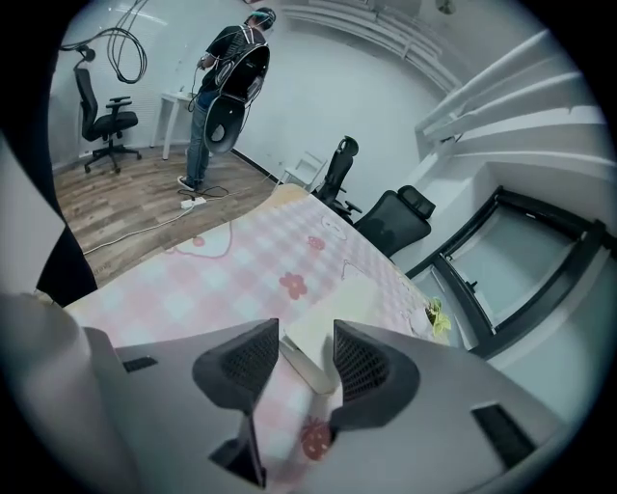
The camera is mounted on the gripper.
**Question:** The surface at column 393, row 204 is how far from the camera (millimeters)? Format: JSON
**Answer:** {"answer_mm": 1145}

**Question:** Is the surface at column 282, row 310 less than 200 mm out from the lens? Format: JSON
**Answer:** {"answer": true}

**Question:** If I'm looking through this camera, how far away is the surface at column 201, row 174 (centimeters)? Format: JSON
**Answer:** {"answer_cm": 122.6}

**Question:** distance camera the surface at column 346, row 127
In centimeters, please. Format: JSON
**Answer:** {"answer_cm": 168.1}

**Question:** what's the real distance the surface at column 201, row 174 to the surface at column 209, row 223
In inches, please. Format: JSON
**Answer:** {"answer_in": 23.9}

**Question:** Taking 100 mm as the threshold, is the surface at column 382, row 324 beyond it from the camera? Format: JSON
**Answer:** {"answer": true}

